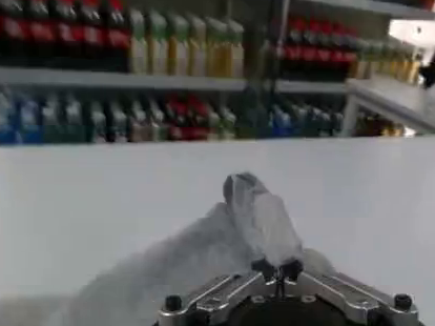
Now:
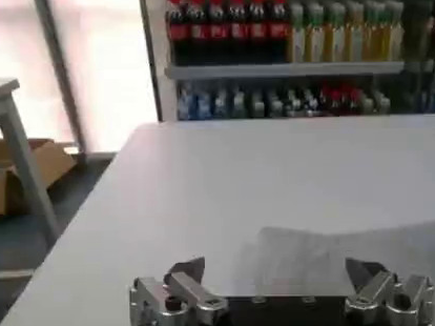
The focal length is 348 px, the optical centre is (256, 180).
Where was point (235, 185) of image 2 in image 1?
[27, 234]
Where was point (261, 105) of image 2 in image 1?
[101, 117]
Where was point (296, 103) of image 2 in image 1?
[141, 115]
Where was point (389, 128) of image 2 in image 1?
[216, 155]
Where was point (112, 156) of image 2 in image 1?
out of view
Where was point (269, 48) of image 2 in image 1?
[108, 56]
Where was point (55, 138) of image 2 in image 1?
out of view
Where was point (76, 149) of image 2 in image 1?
out of view
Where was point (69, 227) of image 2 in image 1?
out of view
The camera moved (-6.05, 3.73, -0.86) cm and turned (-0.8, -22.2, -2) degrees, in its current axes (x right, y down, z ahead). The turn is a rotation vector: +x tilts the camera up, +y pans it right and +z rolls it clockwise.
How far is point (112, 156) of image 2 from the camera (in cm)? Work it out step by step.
Match in image 1: out of view, so can't triangulate
Estimated depth ~ 206.6 cm
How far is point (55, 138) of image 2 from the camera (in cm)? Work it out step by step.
Match in image 1: out of view, so can't triangulate
Estimated depth ~ 200.9 cm
